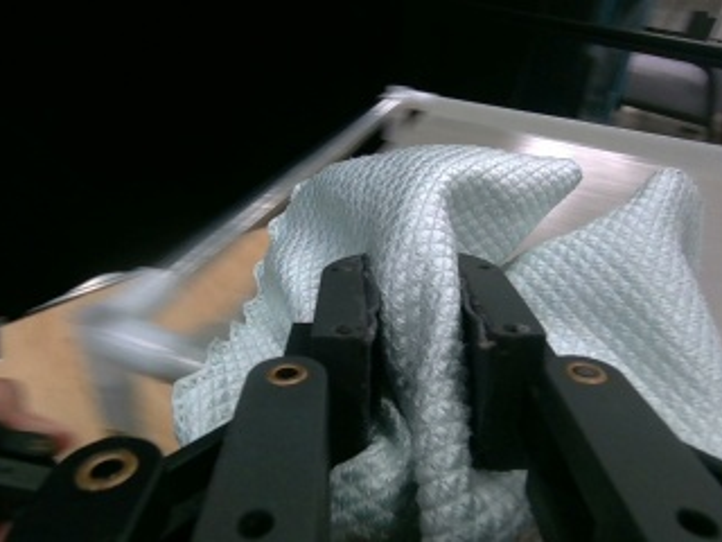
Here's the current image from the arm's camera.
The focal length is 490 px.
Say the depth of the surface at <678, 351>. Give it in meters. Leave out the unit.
0.09

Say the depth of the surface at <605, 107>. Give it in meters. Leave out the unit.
1.82

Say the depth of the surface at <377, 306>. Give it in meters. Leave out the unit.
0.09

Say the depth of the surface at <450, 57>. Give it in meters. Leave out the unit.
1.40

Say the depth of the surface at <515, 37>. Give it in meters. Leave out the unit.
1.32

